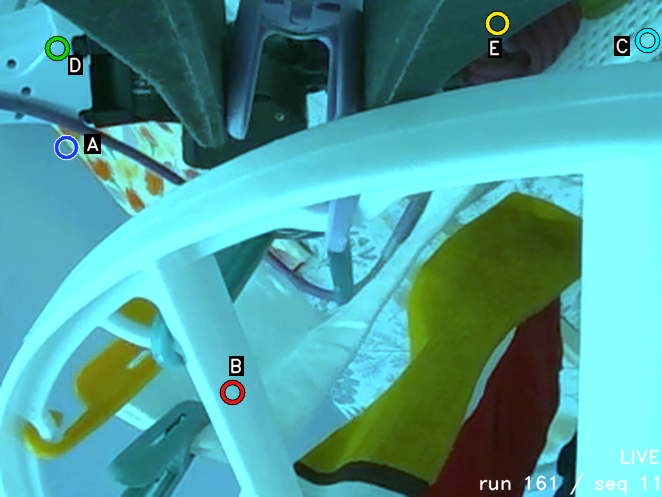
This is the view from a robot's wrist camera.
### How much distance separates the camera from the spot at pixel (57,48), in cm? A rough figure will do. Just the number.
44

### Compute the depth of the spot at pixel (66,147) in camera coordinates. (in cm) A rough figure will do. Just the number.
96

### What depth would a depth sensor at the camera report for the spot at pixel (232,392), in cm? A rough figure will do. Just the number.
16

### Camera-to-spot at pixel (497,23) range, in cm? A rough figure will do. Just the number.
9

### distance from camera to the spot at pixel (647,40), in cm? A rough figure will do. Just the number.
45

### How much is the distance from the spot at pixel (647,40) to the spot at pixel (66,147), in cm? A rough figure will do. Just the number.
71

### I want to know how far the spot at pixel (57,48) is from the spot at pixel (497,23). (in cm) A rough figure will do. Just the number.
40

